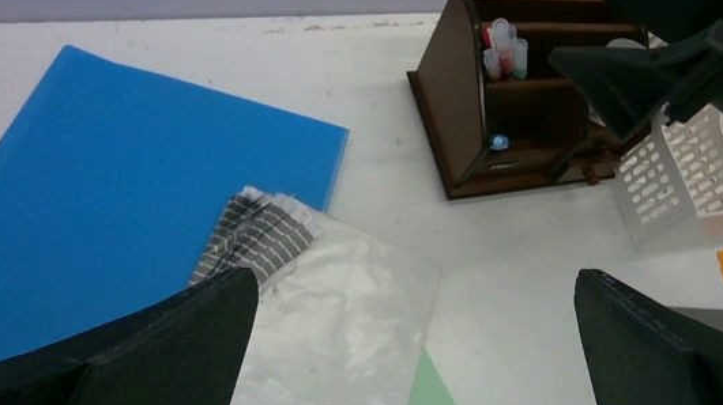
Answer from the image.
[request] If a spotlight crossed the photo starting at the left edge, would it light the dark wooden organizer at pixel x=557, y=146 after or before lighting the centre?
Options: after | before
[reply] after
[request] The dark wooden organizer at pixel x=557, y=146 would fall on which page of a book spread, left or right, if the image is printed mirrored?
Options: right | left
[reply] left
